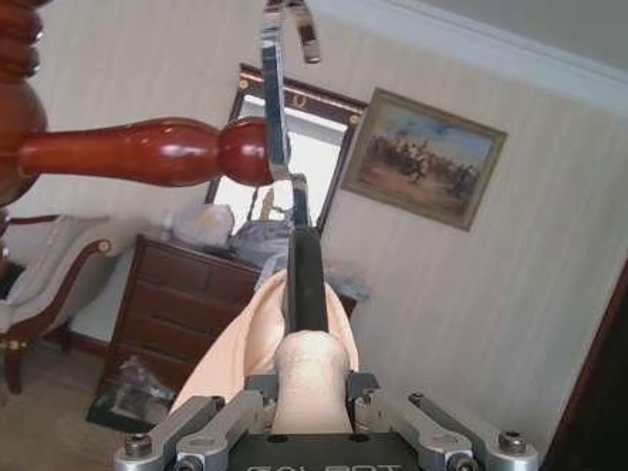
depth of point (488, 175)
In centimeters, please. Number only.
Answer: 338
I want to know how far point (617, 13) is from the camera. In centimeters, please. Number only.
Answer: 264
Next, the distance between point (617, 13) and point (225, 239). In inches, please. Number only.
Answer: 84
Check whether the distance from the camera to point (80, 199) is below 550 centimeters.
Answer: yes
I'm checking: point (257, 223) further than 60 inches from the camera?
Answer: yes
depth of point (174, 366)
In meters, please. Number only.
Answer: 2.88
